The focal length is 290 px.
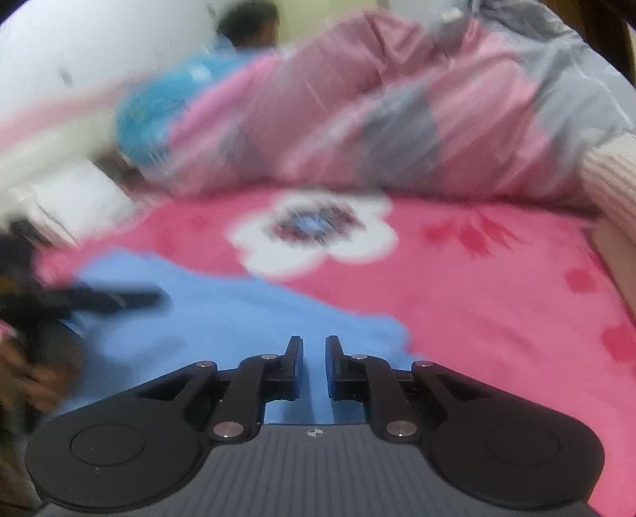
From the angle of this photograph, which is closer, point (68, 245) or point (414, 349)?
point (414, 349)

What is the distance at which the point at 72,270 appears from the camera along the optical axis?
46.6 centimetres

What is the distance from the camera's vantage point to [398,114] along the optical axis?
0.35 meters

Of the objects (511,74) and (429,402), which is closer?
(429,402)

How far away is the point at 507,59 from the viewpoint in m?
0.30

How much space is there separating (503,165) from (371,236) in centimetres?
21.6

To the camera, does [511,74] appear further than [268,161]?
No

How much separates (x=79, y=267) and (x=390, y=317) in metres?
0.60

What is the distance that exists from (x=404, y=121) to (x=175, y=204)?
20.25 inches

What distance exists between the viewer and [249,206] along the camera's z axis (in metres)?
0.52

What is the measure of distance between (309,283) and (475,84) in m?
0.36

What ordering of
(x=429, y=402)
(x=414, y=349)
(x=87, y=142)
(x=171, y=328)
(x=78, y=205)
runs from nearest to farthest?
(x=429, y=402) < (x=414, y=349) < (x=171, y=328) < (x=78, y=205) < (x=87, y=142)

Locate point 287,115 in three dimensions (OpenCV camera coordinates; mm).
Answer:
(-51, -281, 482)

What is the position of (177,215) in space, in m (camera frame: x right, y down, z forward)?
(-0.302, -0.122, 0.586)

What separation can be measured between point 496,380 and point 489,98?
36.7cm

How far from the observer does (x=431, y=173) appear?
0.37 metres

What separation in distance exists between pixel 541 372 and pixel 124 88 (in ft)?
6.31

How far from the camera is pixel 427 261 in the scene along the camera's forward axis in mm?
281

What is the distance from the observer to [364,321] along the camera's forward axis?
195 mm

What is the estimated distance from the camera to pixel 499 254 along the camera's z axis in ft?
0.87

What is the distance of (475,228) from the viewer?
31.6cm

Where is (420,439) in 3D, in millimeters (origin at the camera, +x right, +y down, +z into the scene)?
(23, 36, 54)

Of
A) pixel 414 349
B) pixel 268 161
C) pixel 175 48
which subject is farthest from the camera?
pixel 175 48
